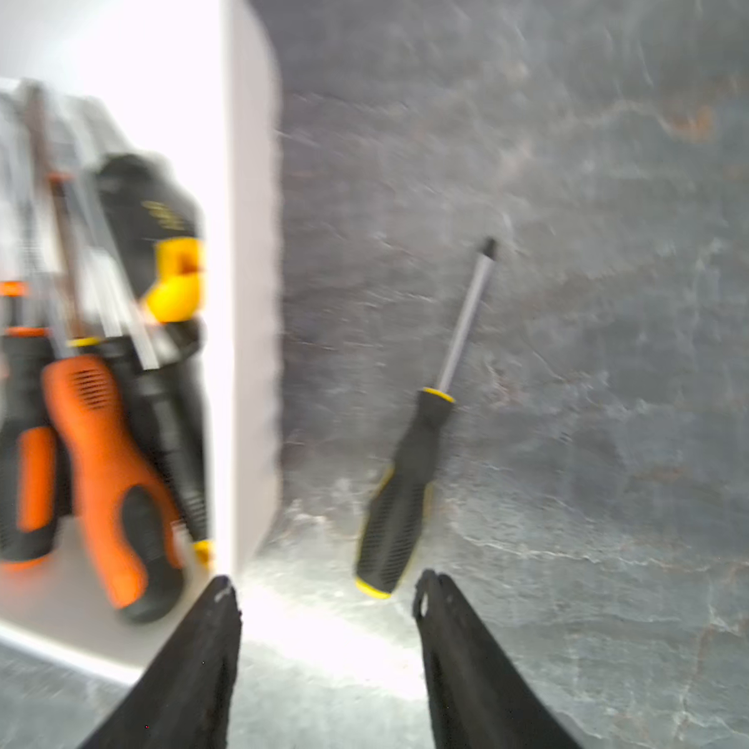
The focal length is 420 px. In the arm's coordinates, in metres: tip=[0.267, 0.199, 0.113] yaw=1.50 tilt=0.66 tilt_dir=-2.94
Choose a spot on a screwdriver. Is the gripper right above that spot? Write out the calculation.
Screwdriver: at (404, 492)
Going straight down, the gripper lands at: (367, 532)
Error right in the image ≈ 0.015 m
Error up in the image ≈ 0.015 m
Image right, in the arm's axes = (cos(yaw), sin(yaw)) = (cos(1.50), sin(1.50)) = (0.071, 0.997)
Image up, in the arm's axes = (-sin(yaw), cos(yaw)) = (-0.997, 0.071)
Move = error right × image right + error up × image up = 0.015 × (0.071, 0.997) + 0.015 × (-0.997, 0.071) = (-0.014, 0.016) m
Goal = tip + move = (0.267, 0.199) + (-0.014, 0.016) = (0.253, 0.215) m
Distance to move = √((-0.014)² + 0.016²) = 0.021 m
Lined up (within 0.02 m)? 0.021 ≥ 0.02, so no
